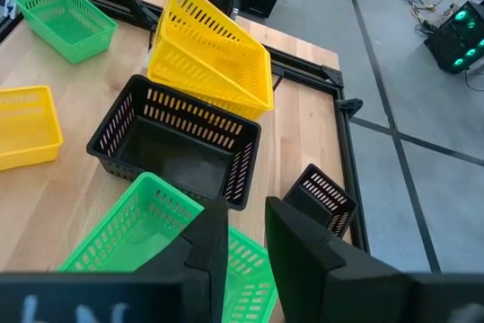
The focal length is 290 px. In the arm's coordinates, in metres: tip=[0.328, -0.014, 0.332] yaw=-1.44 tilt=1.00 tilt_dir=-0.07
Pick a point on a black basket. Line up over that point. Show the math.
Black basket: at (164, 134)
Spot straight below the gripper: (146, 316)
Error right in the image: about -0.017 m (as if seen from straight overhead; perspective puts the point's pixel right of the landing spot)
Error up in the image: about 0.183 m
Image right, in the arm's axes = (cos(yaw), sin(yaw)) = (cos(-1.44), sin(-1.44)) = (0.130, -0.991)
Image up, in the arm's axes = (-sin(yaw), cos(yaw)) = (0.991, 0.130)
Move = error right * image right + error up * image up = -0.017 * (0.130, -0.991) + 0.183 * (0.991, 0.130) = (0.179, 0.041) m
New position = tip + move = (0.328, -0.014) + (0.179, 0.041) = (0.507, 0.027) m
Distance to move = sqrt(0.179^2 + 0.041^2) = 0.184 m
Lined up before the move (within 0.02 m)? 0.184 >= 0.02, so no
